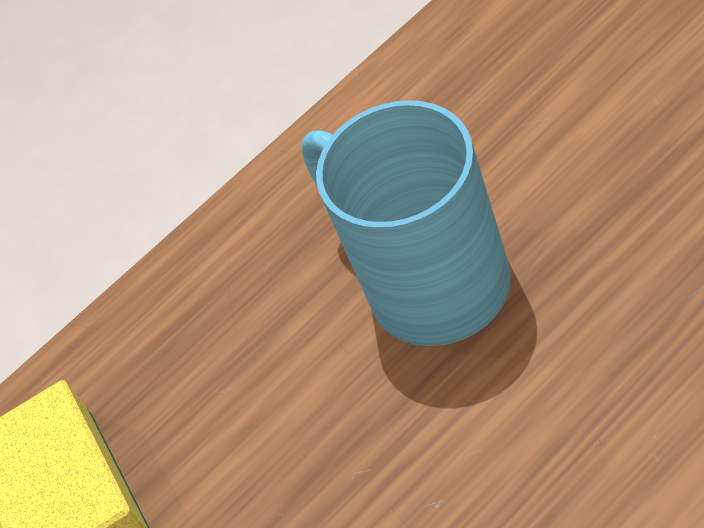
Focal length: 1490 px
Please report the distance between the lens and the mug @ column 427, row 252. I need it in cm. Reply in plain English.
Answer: Looks like 67.3 cm.
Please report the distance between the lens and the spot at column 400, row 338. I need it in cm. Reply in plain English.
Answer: Looks like 74.0 cm.
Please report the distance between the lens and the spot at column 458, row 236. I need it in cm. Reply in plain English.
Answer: Looks like 67.5 cm.
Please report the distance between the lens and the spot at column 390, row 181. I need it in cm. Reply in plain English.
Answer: Looks like 73.7 cm.
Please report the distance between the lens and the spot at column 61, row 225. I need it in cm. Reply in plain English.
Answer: Looks like 196.6 cm.
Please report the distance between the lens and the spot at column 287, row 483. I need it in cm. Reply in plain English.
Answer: Looks like 71.1 cm.
